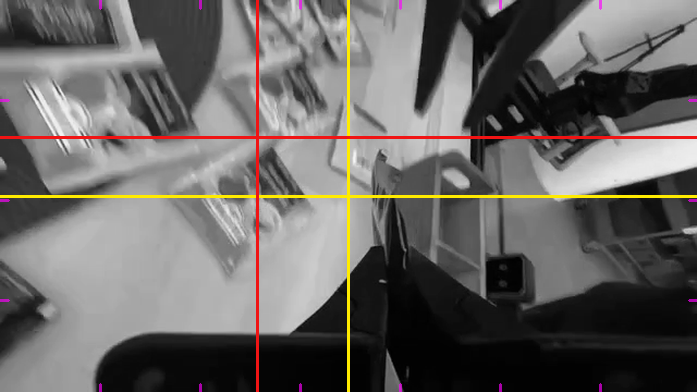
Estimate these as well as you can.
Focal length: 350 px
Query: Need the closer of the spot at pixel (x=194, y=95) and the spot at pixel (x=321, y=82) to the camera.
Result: spot at pixel (x=194, y=95)
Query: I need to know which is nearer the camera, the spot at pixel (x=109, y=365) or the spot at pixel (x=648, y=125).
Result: spot at pixel (x=109, y=365)
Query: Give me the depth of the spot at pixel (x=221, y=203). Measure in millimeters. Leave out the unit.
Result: 212
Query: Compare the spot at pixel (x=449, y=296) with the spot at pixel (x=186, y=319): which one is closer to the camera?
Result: spot at pixel (x=449, y=296)
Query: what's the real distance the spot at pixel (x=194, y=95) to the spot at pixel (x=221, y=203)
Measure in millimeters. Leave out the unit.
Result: 71
